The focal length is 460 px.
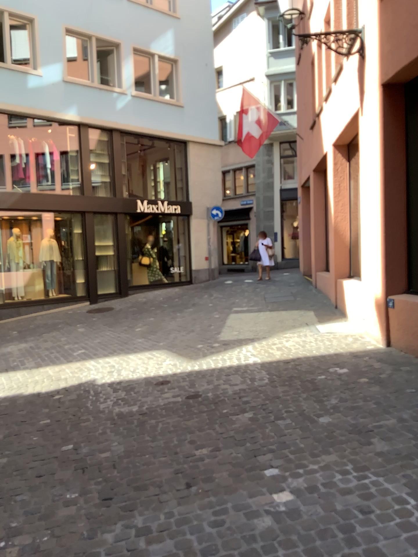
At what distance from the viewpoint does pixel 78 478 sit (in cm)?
316

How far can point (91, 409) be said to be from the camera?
15.2 ft

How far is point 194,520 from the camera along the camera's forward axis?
8.20 ft

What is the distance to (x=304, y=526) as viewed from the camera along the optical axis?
2340 millimetres

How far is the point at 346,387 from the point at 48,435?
2760 millimetres

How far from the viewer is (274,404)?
4152 mm

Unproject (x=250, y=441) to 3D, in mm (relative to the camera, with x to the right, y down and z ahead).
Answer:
(302, 1228, 3445)

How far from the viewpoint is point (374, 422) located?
3.54 m

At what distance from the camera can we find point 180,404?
4.44m

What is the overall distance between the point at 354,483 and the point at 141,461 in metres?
1.48

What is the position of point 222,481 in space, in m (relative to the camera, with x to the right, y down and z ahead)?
(0.08, 1.28, 2.90)

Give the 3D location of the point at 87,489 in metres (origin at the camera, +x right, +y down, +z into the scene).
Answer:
(-0.79, 1.37, 2.99)

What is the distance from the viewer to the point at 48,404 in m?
4.93

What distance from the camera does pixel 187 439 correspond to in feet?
11.9

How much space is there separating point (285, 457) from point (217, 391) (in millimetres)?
1617
